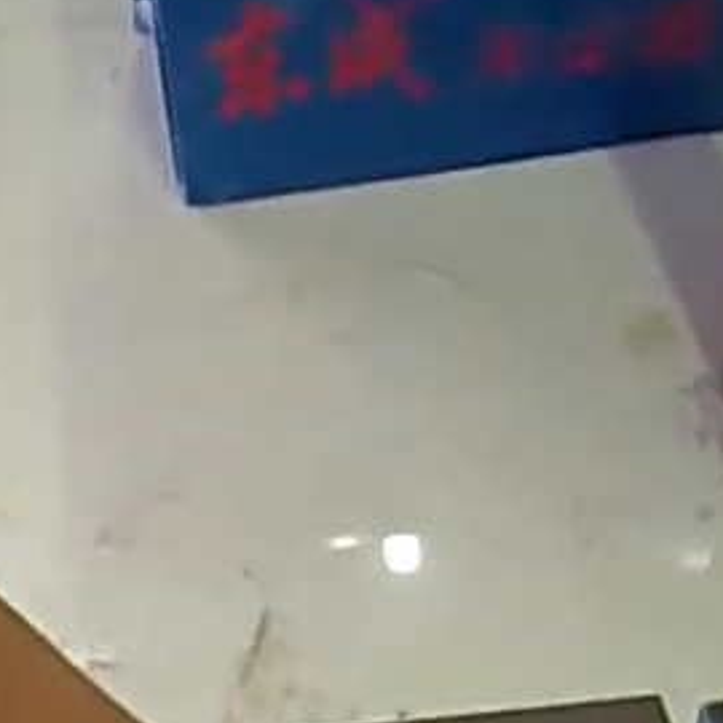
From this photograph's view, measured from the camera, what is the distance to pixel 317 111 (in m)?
0.95

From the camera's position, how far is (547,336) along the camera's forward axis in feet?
3.02

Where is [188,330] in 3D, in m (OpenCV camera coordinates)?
(-0.099, -0.018, 0.933)

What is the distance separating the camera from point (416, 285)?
0.94 metres

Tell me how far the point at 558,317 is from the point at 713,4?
0.21 meters

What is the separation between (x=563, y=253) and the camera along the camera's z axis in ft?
3.17

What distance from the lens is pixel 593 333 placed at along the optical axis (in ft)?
3.02

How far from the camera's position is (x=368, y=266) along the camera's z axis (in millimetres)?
936

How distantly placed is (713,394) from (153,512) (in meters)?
0.30

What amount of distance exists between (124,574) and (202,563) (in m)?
0.04

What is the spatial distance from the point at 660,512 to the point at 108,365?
32.1cm

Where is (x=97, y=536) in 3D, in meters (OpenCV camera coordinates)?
(-0.131, 0.087, 0.805)

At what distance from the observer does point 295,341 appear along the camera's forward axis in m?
0.91

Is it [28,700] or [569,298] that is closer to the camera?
[28,700]

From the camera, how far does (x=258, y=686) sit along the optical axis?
29.81 inches

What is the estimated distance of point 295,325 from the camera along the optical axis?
3.013 ft

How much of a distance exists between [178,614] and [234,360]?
0.18 meters

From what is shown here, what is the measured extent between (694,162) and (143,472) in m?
0.41

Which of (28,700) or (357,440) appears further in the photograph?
(357,440)

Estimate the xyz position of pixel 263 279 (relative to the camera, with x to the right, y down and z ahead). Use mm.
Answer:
(-56, -47, 935)
